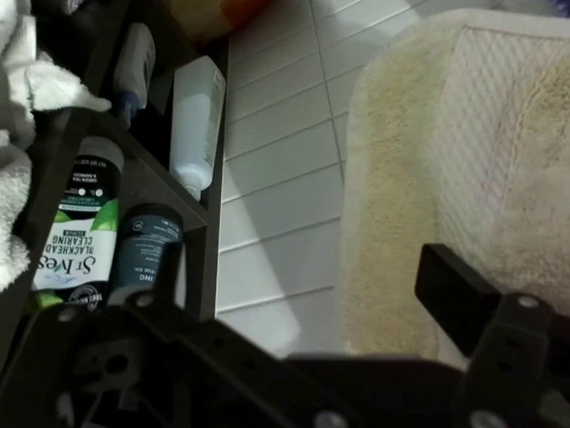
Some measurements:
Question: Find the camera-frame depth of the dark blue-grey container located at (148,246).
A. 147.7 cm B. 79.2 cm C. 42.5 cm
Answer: C

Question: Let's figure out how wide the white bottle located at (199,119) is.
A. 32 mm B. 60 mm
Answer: B

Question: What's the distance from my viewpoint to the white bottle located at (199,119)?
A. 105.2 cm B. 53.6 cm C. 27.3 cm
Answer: B

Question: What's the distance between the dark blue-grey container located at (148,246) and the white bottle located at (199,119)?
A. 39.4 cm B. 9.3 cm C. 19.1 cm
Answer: C

